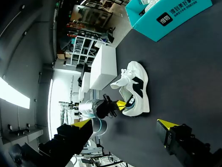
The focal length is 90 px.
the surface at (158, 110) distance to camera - 32 centimetres
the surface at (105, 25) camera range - 478 centimetres
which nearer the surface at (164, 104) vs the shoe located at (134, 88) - the surface at (164, 104)
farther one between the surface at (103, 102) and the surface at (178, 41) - the surface at (103, 102)
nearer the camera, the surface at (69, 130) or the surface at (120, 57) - the surface at (69, 130)
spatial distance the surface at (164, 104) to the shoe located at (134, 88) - 15 centimetres
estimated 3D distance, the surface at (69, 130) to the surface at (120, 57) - 70 centimetres
